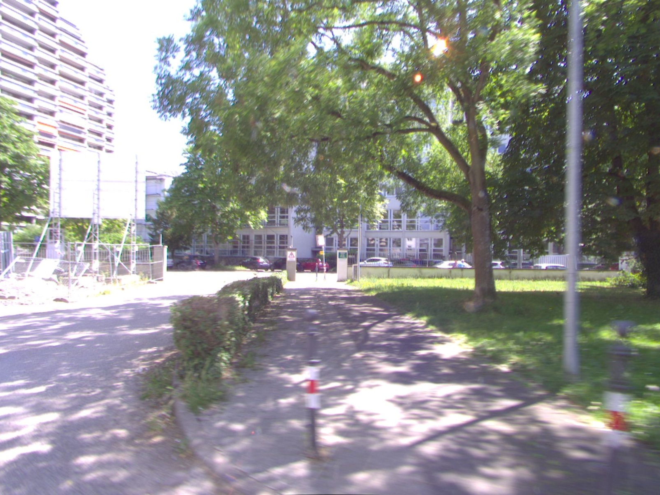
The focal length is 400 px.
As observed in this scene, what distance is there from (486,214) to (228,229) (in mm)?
35779

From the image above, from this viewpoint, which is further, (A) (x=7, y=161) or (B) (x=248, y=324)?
(A) (x=7, y=161)

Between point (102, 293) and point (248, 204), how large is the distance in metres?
8.35

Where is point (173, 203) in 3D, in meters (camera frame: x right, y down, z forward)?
(-15.17, -4.07, 39.25)

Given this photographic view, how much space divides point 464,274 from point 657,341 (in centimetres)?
1863

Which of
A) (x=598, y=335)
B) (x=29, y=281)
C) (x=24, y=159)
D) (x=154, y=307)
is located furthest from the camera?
(x=24, y=159)

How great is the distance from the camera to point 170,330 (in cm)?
828

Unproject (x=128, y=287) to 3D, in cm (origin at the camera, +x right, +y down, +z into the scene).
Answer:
(-912, 173, 1828)

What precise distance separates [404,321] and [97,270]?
20434mm

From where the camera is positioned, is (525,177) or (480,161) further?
(525,177)

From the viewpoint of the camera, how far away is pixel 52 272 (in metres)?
19.8

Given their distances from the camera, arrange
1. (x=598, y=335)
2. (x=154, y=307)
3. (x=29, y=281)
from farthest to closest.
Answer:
(x=29, y=281)
(x=154, y=307)
(x=598, y=335)

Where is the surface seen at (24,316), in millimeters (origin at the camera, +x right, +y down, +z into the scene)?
(-7911, 1714, 10468)

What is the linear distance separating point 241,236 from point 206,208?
43.4 ft

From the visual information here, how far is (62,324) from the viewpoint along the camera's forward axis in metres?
9.10

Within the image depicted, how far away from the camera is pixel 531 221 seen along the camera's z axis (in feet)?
46.9

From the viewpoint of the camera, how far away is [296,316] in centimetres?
890

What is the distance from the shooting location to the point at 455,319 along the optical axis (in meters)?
8.41

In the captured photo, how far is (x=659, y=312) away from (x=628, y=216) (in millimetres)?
3030

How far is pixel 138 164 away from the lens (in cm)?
2279

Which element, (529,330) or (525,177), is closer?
(529,330)

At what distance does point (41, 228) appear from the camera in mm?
45150

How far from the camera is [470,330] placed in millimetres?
7328
